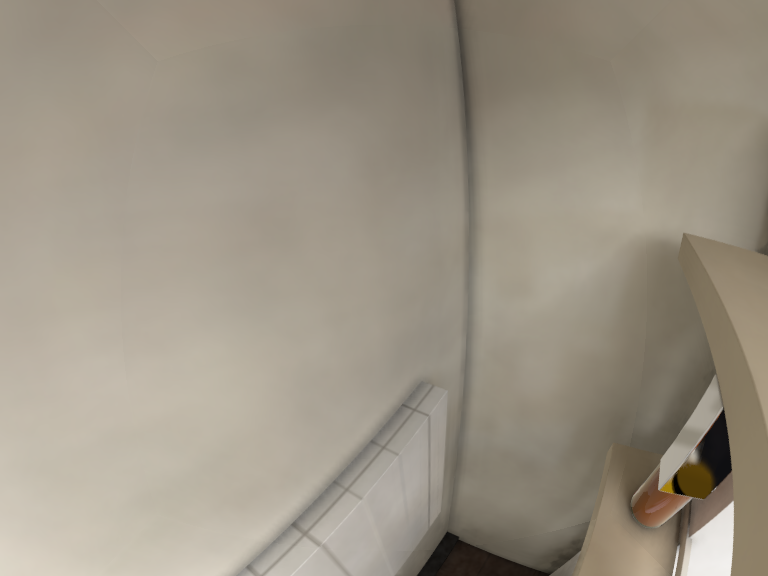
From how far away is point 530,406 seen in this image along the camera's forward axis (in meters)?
0.81

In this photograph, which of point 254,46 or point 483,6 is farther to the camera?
point 483,6

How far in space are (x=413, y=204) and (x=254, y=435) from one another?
1.264 feet

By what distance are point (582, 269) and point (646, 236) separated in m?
0.15

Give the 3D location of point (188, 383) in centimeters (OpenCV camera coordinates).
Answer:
(-17.2, 8.4, 25.3)

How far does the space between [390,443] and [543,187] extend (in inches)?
21.42

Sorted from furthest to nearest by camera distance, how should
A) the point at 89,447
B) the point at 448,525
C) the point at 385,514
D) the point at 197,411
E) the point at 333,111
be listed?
1. the point at 448,525
2. the point at 385,514
3. the point at 333,111
4. the point at 197,411
5. the point at 89,447

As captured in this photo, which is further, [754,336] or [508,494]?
[508,494]

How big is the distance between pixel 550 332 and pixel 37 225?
0.83m

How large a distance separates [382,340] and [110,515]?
427mm

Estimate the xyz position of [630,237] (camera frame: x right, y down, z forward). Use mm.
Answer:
(458, -94, 502)

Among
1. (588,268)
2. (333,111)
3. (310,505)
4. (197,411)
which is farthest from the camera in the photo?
(588,268)

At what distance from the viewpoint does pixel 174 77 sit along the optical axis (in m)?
0.18

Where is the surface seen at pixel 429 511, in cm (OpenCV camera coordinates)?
(12.8, 62.8, 79.2)

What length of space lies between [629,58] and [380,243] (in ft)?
1.75

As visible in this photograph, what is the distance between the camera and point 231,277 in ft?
0.90

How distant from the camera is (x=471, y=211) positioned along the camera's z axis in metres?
0.68

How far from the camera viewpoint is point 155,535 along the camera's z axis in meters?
0.22

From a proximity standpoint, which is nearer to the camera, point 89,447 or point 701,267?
point 89,447

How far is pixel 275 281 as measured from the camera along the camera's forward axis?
31.7 cm

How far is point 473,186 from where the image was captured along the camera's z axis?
655mm

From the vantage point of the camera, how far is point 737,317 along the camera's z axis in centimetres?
16.3

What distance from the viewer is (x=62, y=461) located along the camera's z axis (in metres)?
0.15
